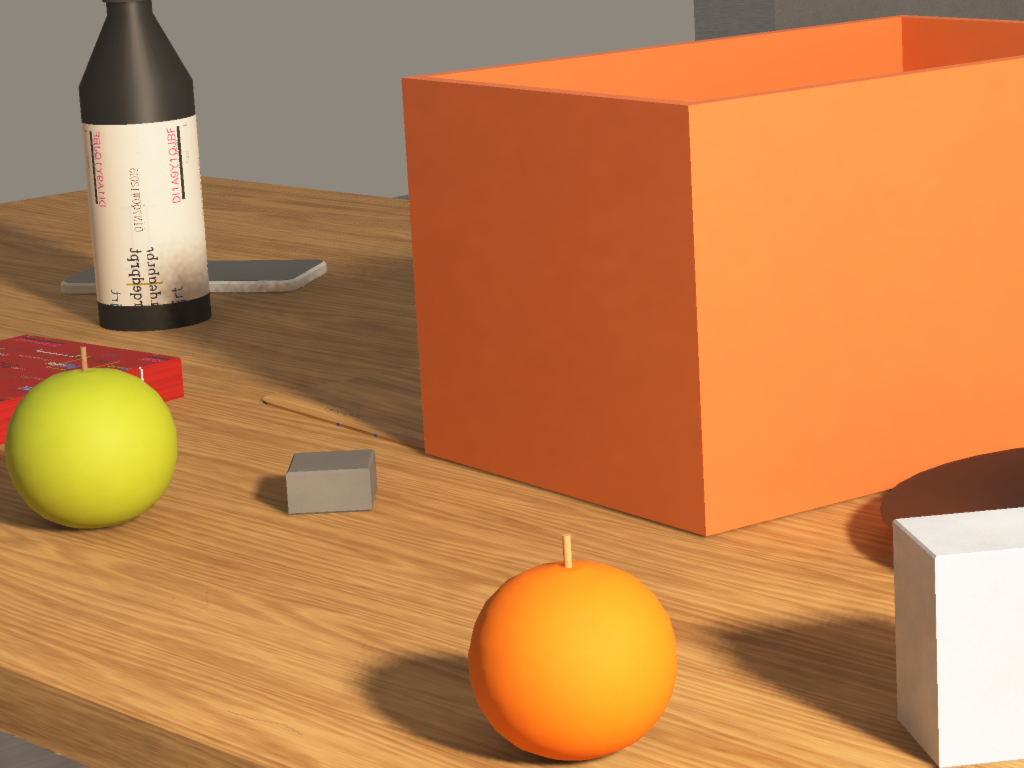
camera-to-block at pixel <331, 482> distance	114 centimeters
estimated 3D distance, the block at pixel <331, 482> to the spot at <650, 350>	15 centimeters
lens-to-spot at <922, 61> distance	134 centimeters
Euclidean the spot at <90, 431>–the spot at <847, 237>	32 centimeters
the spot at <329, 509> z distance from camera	114 centimeters
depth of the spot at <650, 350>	108 centimeters
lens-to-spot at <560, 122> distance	110 centimeters
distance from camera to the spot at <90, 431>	110 centimeters
